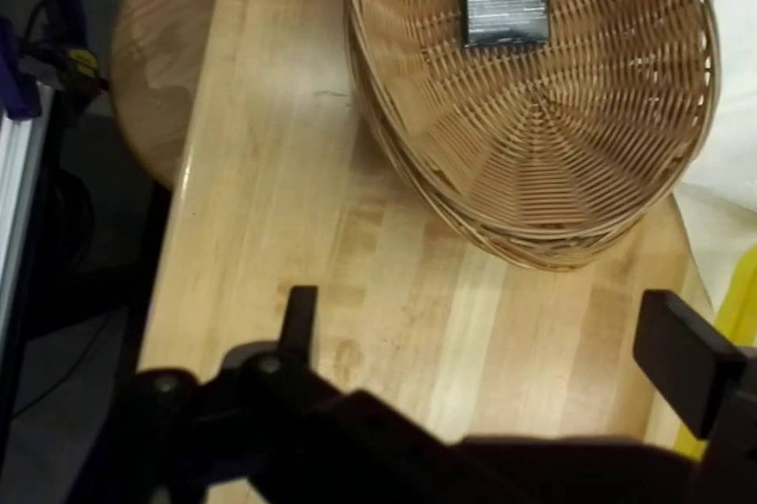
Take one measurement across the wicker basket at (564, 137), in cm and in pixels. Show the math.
Real span ~ 16.9 cm
Opposite edges: (365, 116), (712, 116)
Span in the image = 712 - 365 = 347 px
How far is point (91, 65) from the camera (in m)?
0.622
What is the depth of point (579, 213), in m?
0.293
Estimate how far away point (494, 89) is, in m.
0.336
